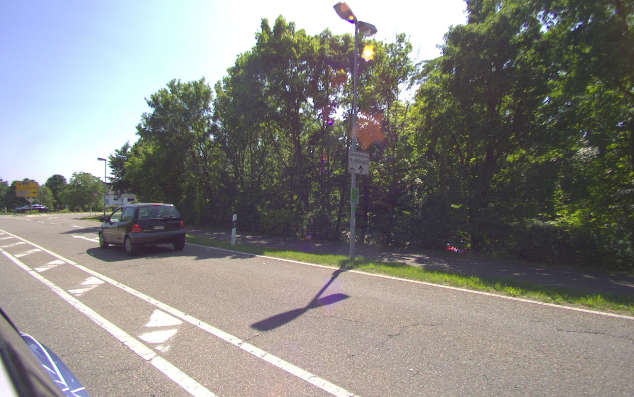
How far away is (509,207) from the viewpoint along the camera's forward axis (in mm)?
10776

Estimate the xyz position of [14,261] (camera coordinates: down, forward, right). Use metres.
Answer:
(1.59, 8.43, -7.63)

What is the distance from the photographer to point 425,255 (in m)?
11.1

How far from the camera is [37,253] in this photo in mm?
9657

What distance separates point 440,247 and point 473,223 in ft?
6.61

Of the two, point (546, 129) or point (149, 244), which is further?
point (546, 129)

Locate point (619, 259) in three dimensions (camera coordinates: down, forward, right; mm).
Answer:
(1614, 8784, 8194)

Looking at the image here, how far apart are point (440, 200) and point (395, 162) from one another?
10.8ft

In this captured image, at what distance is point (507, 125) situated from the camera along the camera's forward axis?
9.67 meters

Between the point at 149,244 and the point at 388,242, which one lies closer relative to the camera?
the point at 149,244

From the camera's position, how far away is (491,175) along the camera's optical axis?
35.9 feet

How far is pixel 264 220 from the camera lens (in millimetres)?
19139

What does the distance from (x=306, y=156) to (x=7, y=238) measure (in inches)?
606

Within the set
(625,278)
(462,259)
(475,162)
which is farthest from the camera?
(475,162)

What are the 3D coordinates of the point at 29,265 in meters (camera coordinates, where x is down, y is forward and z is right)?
(1.57, 7.81, -6.69)

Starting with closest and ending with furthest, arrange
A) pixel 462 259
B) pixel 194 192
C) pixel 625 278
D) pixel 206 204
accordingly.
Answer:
pixel 625 278 < pixel 462 259 < pixel 206 204 < pixel 194 192

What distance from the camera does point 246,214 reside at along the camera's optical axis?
67.3 feet

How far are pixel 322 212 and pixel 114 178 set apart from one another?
38824mm

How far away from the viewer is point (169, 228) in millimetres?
8449

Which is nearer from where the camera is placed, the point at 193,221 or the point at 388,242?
the point at 193,221

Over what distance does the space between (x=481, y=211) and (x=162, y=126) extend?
21.4 metres

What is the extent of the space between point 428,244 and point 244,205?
1209 centimetres

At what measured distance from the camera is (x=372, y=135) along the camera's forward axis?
1544 centimetres
